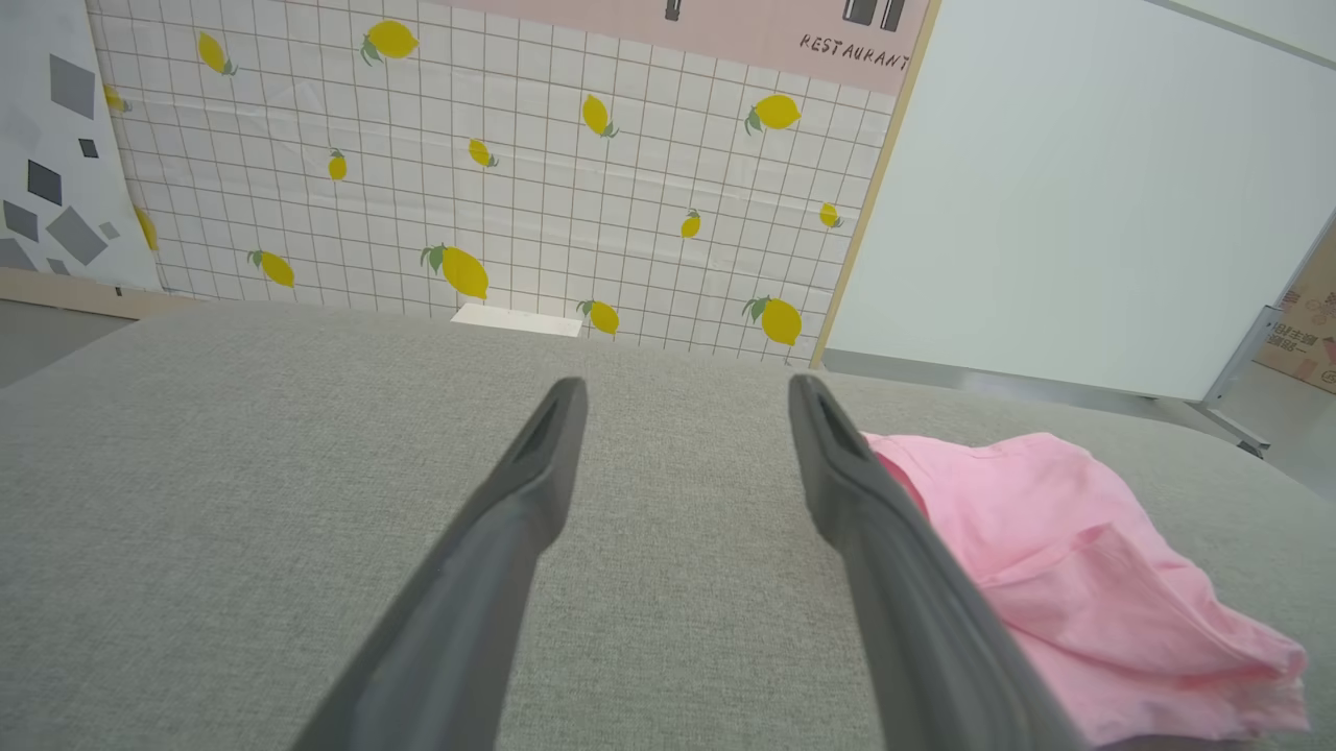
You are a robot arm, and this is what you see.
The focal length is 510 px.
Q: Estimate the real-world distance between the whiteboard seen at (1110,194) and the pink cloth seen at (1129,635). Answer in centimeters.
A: 115.5
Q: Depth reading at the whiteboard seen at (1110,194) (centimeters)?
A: 99.1
